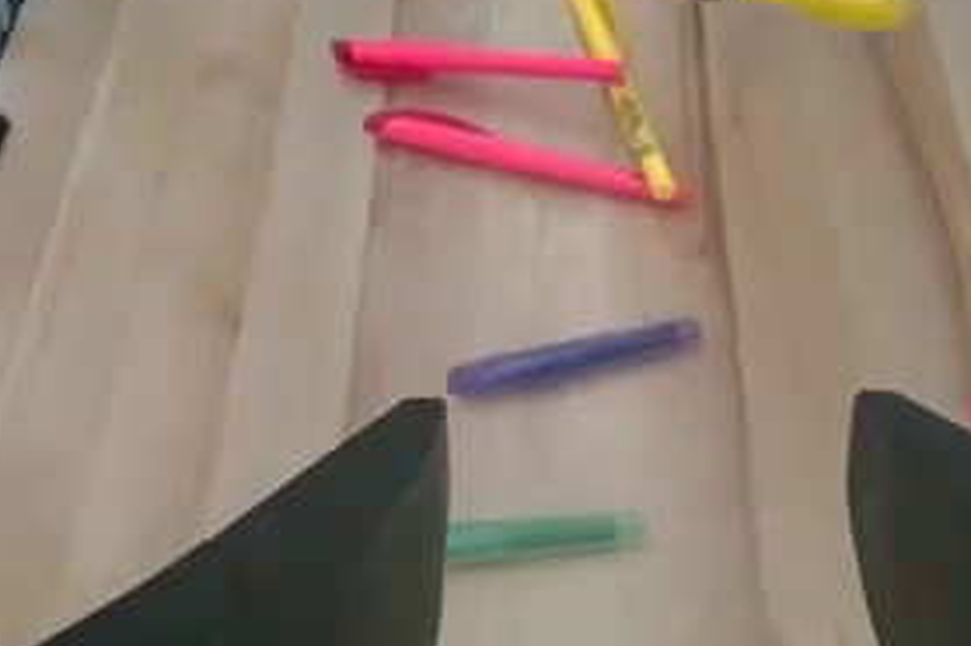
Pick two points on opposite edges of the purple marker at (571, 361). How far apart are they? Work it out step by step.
Actual size ~ 9.0 cm
Edge pixels: (447, 387), (700, 335)
Size in pixels = sqrt((700 - 447)**2 + (387 - 335)**2) = 258 px
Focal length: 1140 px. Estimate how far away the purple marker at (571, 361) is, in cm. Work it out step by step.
Distance from the camera = focal length * actual size / size in pixels = 1140 * 9.0 / 258 = 39.8 cm
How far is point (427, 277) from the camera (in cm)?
43.0
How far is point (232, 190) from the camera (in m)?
0.472
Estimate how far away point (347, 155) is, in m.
0.474
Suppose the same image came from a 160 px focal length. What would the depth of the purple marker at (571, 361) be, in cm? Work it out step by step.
Distance from the camera = focal length * actual size / size in pixels = 160 * 9.0 / 258 = 5.6 cm
